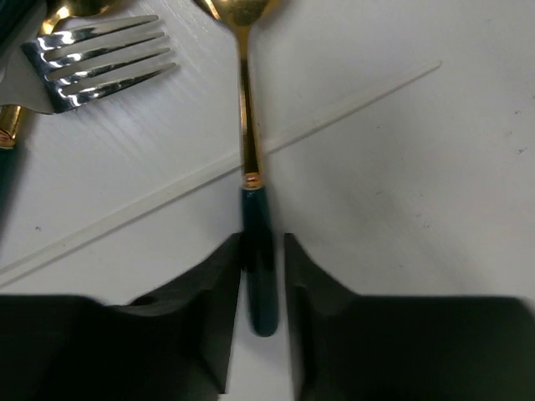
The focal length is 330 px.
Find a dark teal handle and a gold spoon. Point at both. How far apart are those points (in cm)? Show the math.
Dark teal handle: at (259, 242), depth ~ 14.0 cm
Gold spoon: at (238, 14), depth ~ 11.1 cm
Gap in the image plane ~ 8.2 cm
Depth gap = 14.0 - 11.1 = 2.9 cm
Distance = sqrt(gap in the image plane**2 + depth gap**2) = sqrt(8.2**2 + 2.9**2) = 8.7 cm
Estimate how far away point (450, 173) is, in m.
0.137
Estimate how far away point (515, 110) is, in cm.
12.6
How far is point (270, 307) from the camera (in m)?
0.152
